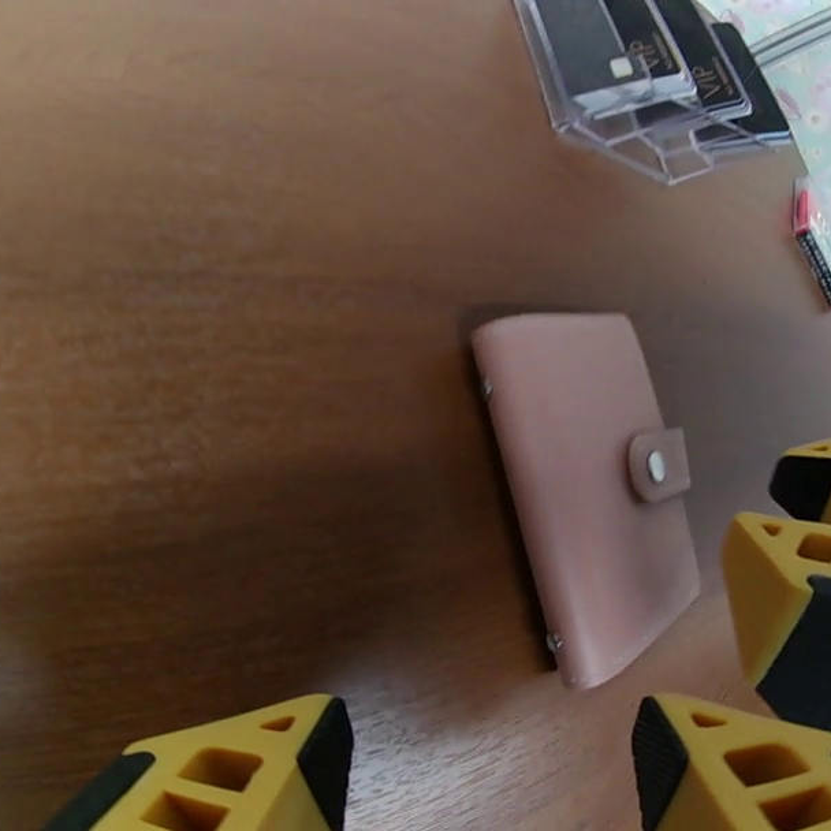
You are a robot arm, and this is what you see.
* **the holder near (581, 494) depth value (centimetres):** 16
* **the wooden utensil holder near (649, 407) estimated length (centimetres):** No wooden utensil holder in this image.
